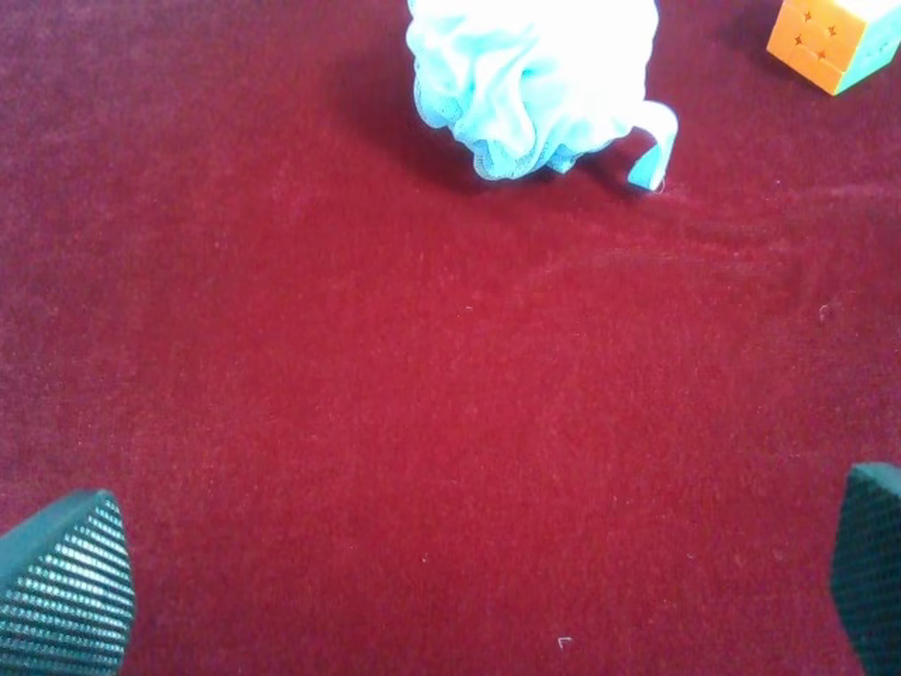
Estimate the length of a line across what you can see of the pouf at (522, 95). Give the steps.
Physical size ≈ 12.6 cm
Edge pixels: (414, 95), (644, 95)
Size in the image = 644 - 414 = 230 px
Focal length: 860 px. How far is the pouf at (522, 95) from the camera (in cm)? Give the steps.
Distance = focal length × physical size / size in the image = 860 × 12.6 / 230 = 47.1 cm
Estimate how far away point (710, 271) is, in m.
0.464
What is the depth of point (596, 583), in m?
0.367
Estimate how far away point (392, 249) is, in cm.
46.7
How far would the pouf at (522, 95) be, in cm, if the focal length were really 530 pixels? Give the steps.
Distance = focal length × physical size / size in the image = 530 × 12.6 / 230 = 29.0 cm
